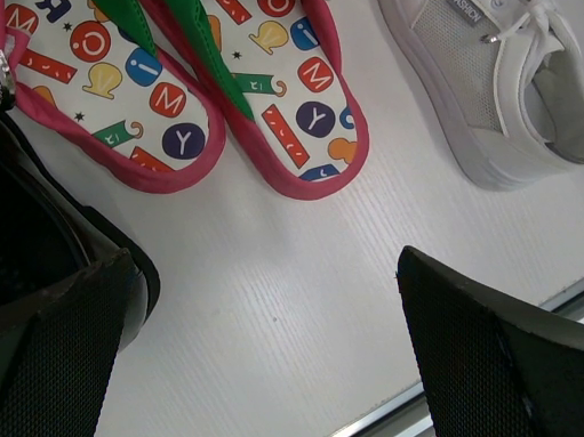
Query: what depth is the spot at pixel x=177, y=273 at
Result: About 32.1 cm
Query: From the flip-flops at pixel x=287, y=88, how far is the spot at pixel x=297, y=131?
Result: About 3.0 cm
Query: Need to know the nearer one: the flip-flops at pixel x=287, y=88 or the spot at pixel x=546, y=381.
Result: The spot at pixel x=546, y=381
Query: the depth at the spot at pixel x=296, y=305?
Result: About 34.0 cm
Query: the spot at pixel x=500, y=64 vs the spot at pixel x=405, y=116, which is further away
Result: The spot at pixel x=405, y=116
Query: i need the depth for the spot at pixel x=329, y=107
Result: About 30.0 cm
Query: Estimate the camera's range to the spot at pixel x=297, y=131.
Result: About 29.6 cm
